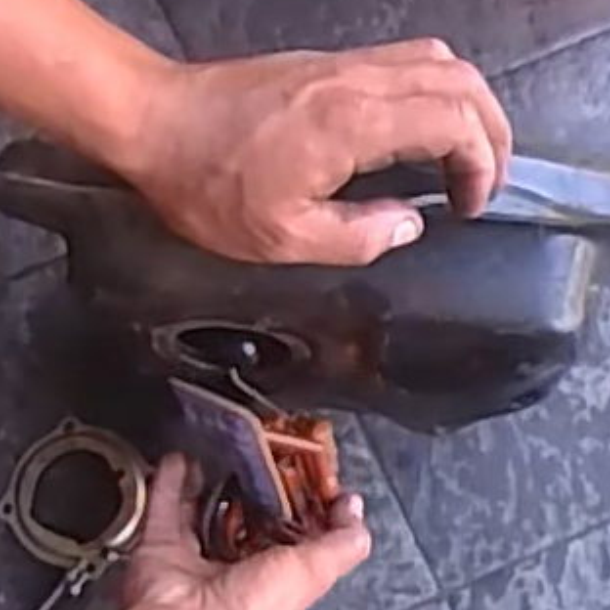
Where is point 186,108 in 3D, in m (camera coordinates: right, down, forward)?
(-0.044, -0.072, 0.453)

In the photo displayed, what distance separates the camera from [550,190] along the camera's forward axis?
0.508 meters

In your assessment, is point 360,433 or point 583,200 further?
point 360,433

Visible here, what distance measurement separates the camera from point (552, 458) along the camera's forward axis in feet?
2.373

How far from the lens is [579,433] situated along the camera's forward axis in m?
0.728

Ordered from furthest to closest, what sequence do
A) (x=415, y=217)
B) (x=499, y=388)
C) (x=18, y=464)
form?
(x=18, y=464)
(x=499, y=388)
(x=415, y=217)

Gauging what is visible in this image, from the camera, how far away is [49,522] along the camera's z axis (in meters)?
0.705

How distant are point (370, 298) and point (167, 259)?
0.287 ft

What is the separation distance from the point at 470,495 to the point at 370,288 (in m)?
0.257

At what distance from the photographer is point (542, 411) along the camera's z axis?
0.733m

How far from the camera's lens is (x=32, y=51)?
1.404ft

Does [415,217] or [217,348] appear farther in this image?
[217,348]

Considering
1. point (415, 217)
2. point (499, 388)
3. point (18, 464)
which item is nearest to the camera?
point (415, 217)

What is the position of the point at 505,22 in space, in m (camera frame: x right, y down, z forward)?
(0.132, -0.184, 0.819)

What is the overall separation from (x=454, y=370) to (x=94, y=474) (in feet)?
0.902

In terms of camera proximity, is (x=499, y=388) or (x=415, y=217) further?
(x=499, y=388)

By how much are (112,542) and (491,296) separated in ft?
1.024

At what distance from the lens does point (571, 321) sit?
512mm

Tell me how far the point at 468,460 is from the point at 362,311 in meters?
0.249

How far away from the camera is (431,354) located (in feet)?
1.729

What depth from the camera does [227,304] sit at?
0.512 metres

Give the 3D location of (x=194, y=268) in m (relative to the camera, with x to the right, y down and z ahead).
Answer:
(-0.047, -0.015, 0.505)

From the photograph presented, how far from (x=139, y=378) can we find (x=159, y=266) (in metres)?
0.231
